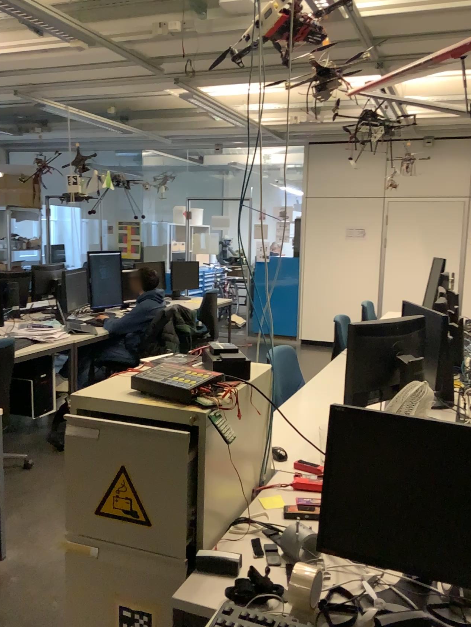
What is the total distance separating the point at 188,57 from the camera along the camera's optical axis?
163 inches

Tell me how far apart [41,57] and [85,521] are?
3925 millimetres

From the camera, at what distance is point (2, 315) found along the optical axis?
463cm

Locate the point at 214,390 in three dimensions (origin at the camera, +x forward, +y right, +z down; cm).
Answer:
(167, -6, 22)

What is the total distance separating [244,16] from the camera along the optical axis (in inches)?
145

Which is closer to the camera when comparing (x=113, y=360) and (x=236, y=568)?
(x=236, y=568)

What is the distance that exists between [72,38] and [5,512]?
2868 millimetres

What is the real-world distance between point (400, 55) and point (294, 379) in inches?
84.9

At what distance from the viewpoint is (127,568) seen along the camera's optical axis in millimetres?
1585

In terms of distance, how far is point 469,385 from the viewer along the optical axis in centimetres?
374

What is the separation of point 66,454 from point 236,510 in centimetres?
53

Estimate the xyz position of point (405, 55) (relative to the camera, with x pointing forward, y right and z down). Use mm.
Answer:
(3638, 1063, -1617)

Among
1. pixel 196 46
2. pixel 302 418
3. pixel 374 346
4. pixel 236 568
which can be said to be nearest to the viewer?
pixel 236 568

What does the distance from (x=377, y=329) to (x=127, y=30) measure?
9.28 ft

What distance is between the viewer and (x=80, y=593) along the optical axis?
65.0 inches

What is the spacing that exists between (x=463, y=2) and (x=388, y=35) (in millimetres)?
462

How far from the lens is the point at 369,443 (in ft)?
4.46

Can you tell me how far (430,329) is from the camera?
2.51m

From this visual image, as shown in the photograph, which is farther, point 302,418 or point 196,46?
point 196,46

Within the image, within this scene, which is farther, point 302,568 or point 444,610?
point 302,568

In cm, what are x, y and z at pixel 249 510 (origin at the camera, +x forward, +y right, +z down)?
(181, 4, 60)

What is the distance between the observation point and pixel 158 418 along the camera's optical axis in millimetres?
1534

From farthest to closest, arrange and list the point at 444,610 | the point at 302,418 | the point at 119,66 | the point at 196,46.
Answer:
the point at 119,66, the point at 196,46, the point at 302,418, the point at 444,610
